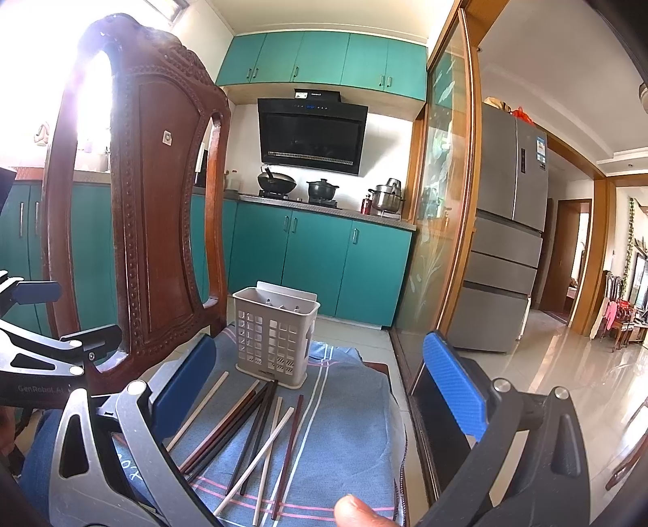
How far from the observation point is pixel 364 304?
176.4 cm

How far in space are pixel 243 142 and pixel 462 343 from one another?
2600mm

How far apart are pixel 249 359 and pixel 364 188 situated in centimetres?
196.8

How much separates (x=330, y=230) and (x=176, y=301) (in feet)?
4.57

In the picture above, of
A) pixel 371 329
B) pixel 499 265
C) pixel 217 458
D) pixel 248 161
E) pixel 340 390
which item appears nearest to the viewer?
pixel 217 458

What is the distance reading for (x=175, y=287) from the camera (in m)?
0.38

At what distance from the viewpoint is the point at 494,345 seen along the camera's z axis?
1513 mm

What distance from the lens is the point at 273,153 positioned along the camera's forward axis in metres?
2.07

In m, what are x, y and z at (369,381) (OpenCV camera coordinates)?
(0.094, 0.227, 0.434)

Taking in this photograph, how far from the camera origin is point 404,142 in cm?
205.3

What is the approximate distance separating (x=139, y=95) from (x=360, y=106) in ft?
5.93

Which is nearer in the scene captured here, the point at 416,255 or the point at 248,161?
the point at 416,255

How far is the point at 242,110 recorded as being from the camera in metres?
2.12

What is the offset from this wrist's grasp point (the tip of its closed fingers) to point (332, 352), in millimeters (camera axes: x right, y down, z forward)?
(25, 161, 399)

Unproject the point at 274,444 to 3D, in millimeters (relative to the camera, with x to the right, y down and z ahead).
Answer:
(-64, 252, 276)

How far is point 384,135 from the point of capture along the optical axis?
206.4 cm

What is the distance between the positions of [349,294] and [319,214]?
1.993 feet

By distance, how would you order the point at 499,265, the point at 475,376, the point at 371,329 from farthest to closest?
the point at 371,329 > the point at 499,265 > the point at 475,376

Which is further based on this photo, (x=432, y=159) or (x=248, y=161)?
(x=248, y=161)

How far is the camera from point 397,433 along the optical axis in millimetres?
316

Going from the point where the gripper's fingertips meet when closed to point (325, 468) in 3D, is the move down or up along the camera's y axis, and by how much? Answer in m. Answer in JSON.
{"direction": "down", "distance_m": 0.231}

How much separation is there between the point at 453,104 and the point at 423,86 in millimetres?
737

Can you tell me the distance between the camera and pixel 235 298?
1.356 ft

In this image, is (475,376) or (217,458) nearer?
(475,376)

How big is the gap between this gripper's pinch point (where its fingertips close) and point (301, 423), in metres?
0.29

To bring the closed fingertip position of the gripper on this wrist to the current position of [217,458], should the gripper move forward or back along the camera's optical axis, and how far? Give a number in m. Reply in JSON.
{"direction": "forward", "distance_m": 0.096}

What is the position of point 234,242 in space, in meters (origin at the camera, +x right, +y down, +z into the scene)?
(-0.648, -0.155, 1.791)
